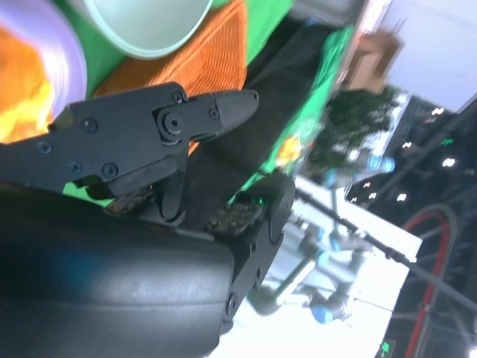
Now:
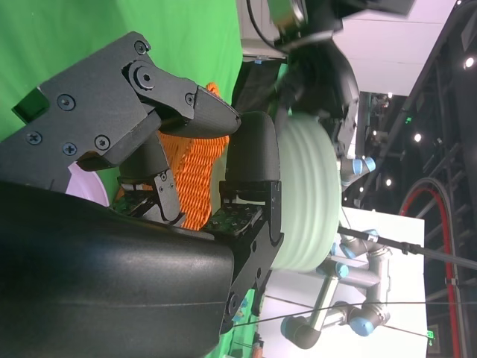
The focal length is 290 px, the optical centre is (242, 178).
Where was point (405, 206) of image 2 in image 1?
[409, 223]
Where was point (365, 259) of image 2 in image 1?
[349, 256]
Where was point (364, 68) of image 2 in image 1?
[422, 69]
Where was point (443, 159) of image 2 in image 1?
[466, 191]
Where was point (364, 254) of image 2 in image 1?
[350, 251]
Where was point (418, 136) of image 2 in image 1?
[451, 161]
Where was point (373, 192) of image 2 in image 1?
[383, 203]
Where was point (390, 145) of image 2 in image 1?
[418, 162]
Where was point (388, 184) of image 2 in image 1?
[401, 199]
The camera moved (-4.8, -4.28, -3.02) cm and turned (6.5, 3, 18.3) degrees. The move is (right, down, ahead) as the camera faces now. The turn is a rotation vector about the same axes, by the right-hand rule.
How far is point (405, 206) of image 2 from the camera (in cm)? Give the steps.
In image 1: (409, 223)
Lens distortion: small
Without the rotation = (409, 223) rotated by (-6.5, -3, -18.3) degrees = (402, 203)
Parallax in x = 402 - 405 = -3 px, too small to triangulate
Depth ≈ 493.3 cm
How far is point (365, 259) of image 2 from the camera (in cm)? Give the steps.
In image 1: (349, 256)
Lens distortion: small
Without the rotation = (349, 256) rotated by (-6.5, -3, -18.3) degrees = (360, 254)
Parallax in x = 360 - 365 = -5 px, too small to triangulate
Depth ≈ 169.5 cm
